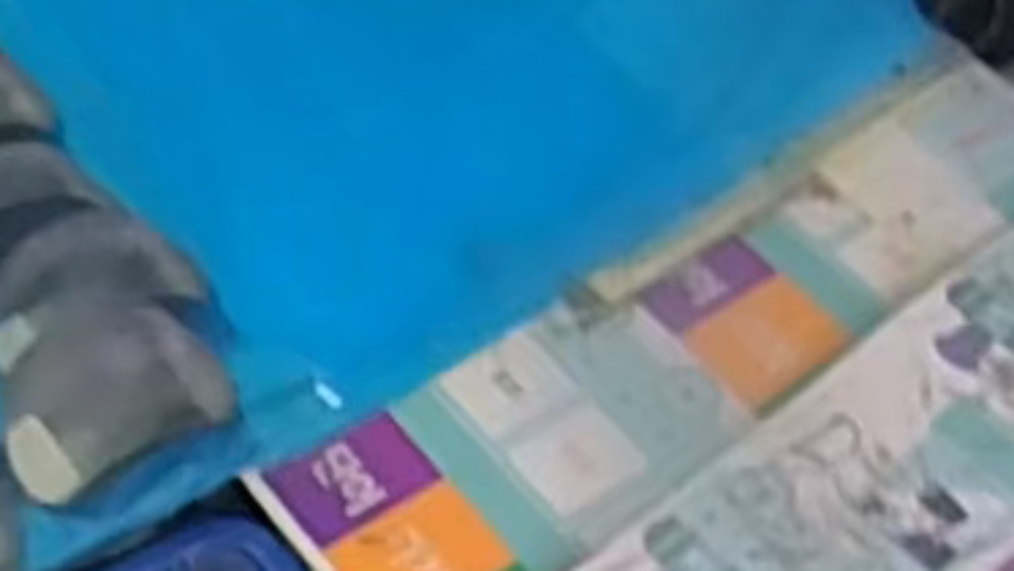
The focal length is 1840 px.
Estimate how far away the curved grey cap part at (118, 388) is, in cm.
110.4
